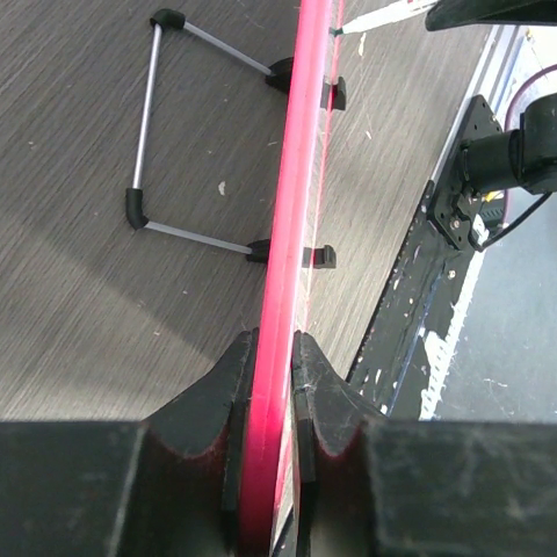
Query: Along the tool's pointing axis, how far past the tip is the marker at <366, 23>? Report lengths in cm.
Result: 22.8 cm
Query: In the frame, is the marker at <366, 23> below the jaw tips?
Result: no
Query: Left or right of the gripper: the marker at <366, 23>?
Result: right
